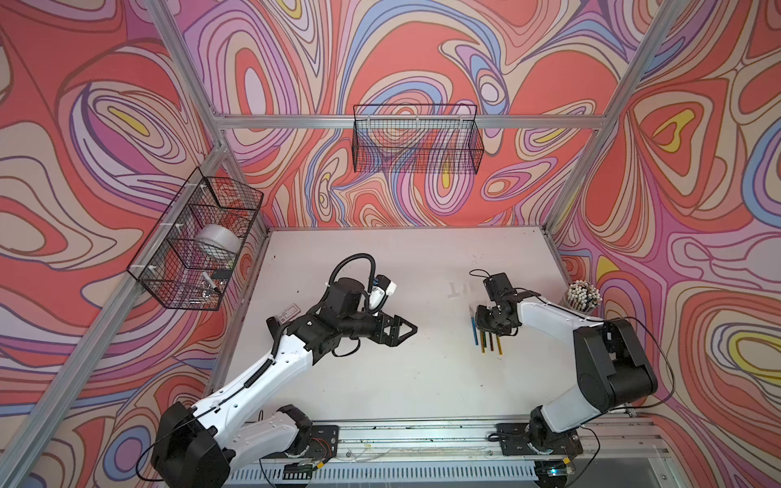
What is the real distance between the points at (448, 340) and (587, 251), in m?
0.57
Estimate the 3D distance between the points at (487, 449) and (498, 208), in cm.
84.4
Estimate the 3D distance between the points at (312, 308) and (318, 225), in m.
0.71
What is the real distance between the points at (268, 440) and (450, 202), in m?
0.96
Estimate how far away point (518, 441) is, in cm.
74.6
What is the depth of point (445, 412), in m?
0.80
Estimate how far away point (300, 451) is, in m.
0.68
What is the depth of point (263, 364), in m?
0.47
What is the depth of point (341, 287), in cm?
58.3
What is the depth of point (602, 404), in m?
0.46
